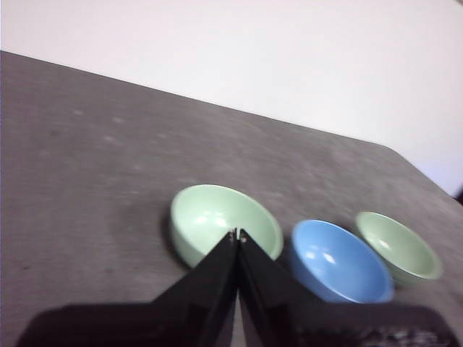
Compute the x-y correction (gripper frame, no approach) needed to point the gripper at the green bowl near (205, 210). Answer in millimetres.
left: 43, down: 125

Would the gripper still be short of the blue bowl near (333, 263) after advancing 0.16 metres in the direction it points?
yes

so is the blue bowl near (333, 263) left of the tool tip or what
no

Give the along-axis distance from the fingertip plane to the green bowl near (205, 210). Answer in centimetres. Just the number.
28.3

